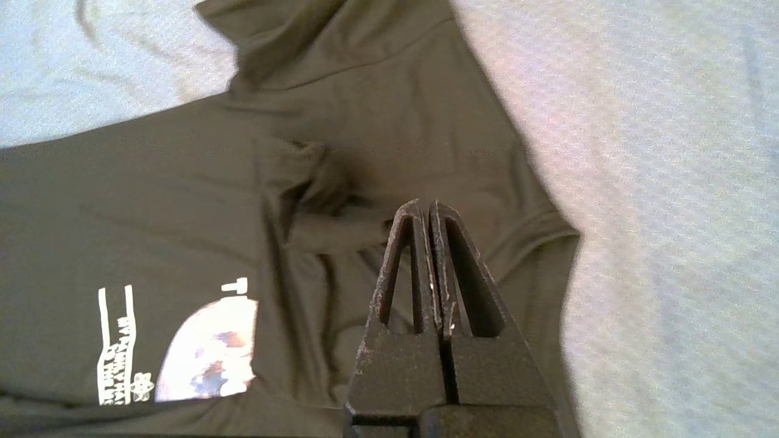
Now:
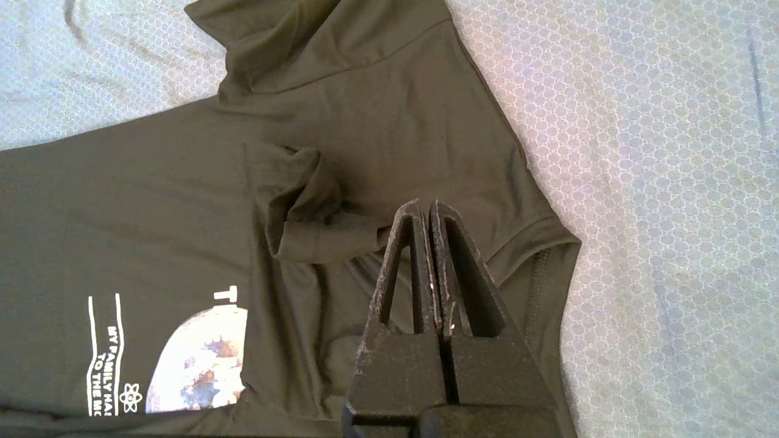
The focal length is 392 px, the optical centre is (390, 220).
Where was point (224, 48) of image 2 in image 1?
[233, 46]
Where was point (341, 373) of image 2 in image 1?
[347, 363]
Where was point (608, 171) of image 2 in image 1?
[608, 166]
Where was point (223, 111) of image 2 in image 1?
[232, 107]
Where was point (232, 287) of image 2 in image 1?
[241, 279]
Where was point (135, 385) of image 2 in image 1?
[146, 375]
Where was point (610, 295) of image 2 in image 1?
[609, 286]
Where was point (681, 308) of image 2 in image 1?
[679, 299]
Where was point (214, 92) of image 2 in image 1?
[224, 89]
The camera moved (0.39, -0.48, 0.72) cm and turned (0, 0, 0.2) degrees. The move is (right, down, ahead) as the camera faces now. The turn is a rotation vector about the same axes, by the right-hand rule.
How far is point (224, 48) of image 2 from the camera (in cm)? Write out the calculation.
In image 1: (233, 46)
Lens distortion: small
Corrected for the turn = (233, 46) rotated by (0, 0, -0.2) degrees = (232, 47)
Disparity in x = 232 − 224 = 8 px, too small to triangulate
Depth ≈ 32.9 cm
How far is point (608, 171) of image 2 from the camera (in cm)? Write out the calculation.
In image 1: (608, 166)
Lens distortion: small
Corrected for the turn = (608, 166) rotated by (0, 0, -0.2) degrees = (608, 165)
Disparity in y = 165 − 171 = -6 px, too small to triangulate
Depth ≈ 25.5 cm
